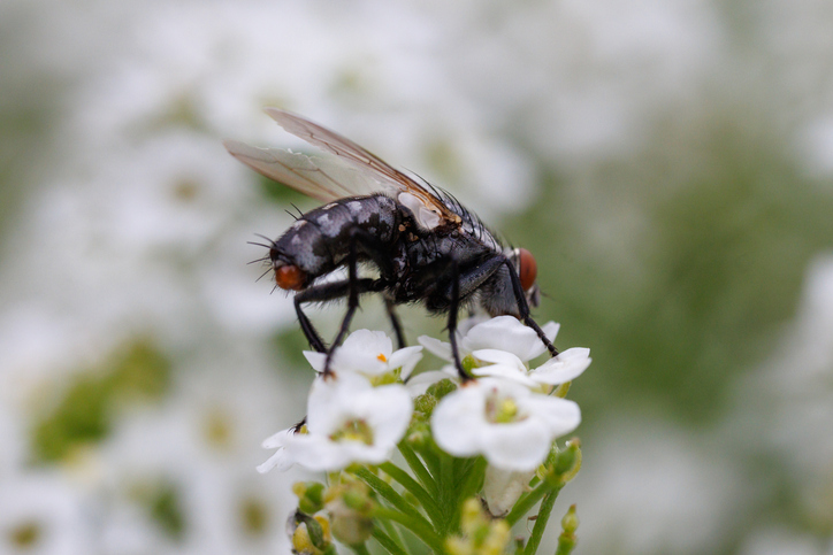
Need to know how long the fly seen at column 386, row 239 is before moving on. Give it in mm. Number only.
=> 15
